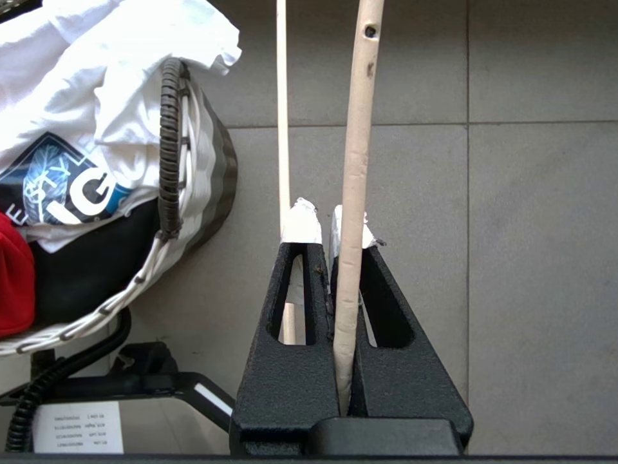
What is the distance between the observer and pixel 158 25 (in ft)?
1.037

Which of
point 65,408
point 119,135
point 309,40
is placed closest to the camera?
point 119,135

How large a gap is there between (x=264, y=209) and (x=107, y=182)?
345mm

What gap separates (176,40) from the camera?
1.030 feet

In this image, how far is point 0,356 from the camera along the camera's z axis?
35.7 centimetres

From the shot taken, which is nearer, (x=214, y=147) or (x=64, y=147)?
(x=64, y=147)

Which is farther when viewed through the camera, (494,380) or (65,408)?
(494,380)

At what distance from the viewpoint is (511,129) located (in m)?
0.670

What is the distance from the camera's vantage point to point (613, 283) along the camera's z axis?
26.84 inches

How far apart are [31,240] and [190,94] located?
193 mm

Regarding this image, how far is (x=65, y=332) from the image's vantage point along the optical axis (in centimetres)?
34.5

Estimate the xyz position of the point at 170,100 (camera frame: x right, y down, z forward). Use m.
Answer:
(-0.089, -0.085, 0.268)

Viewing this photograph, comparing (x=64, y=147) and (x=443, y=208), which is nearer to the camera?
(x=64, y=147)

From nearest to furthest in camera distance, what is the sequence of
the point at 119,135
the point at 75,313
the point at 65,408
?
the point at 119,135 → the point at 75,313 → the point at 65,408

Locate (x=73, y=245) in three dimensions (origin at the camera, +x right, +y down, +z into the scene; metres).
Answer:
(-0.209, 0.012, 0.364)

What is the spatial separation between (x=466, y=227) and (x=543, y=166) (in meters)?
0.153

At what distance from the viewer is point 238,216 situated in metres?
0.682

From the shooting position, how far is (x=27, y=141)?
1.100ft

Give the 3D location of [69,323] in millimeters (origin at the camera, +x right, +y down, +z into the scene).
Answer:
(-219, 84, 374)

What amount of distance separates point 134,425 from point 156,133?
315mm

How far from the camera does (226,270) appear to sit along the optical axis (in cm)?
68.5

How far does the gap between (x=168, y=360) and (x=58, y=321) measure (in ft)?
0.890

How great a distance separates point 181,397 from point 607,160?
27.85 inches
